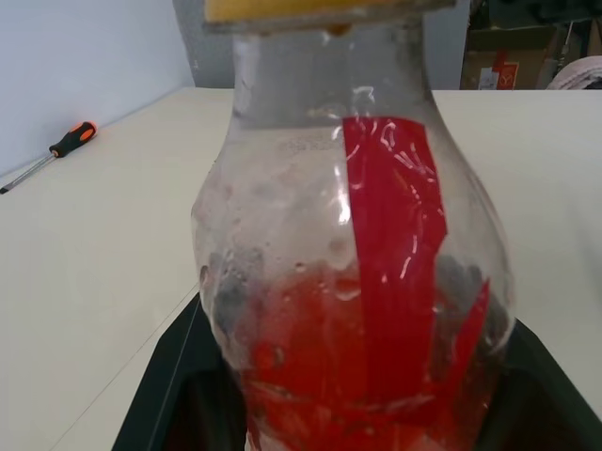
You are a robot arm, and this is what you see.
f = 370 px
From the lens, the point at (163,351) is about 3 inches away.
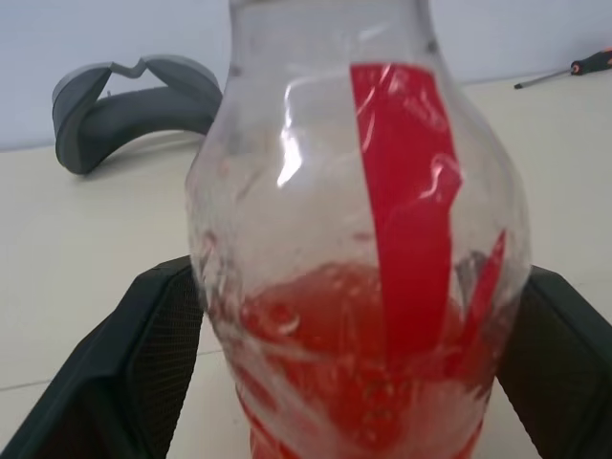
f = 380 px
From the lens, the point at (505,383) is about 3 inches away.
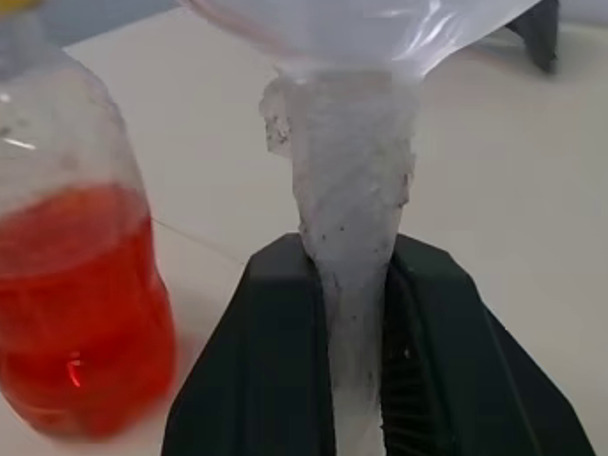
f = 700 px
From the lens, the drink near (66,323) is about 8 inches away.
